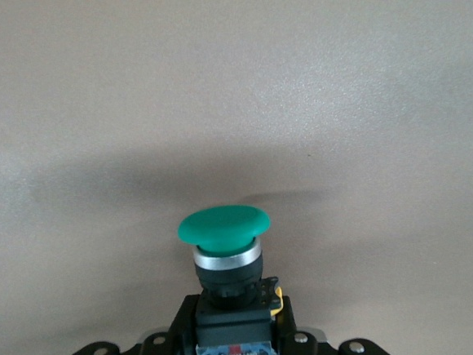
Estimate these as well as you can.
**Question:** The green-capped button — real length?
Options: 3.9 cm | 6.2 cm | 9.8 cm
**Answer:** 3.9 cm

**Question:** Quick one: depth of the green-capped button?
Options: 13.3 cm | 26.2 cm | 6.8 cm
**Answer:** 13.3 cm

